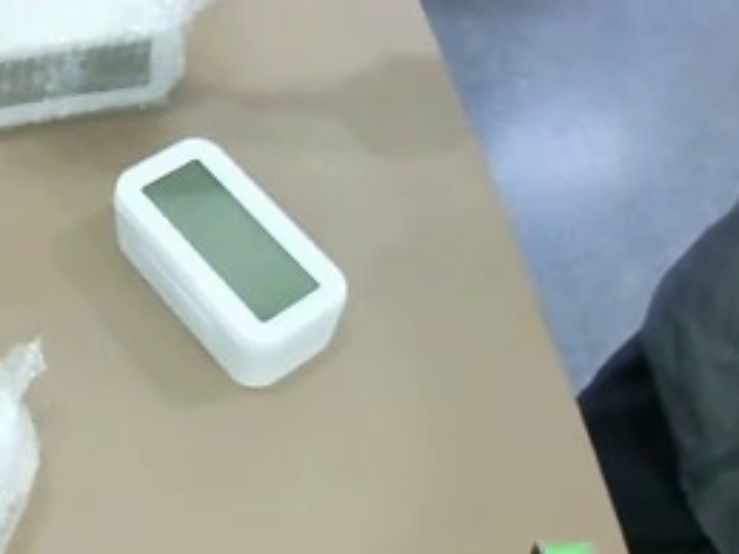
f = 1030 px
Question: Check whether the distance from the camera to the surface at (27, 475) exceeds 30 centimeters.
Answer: yes

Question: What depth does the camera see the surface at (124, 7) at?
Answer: 59.4 centimeters.

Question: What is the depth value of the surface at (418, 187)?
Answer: It's 65.2 centimeters away.

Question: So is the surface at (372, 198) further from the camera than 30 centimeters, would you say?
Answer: yes

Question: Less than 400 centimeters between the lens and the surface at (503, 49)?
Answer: yes

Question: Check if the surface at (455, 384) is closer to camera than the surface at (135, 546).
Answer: no

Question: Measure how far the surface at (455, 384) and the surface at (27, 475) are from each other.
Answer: Approximately 23.8 centimeters.

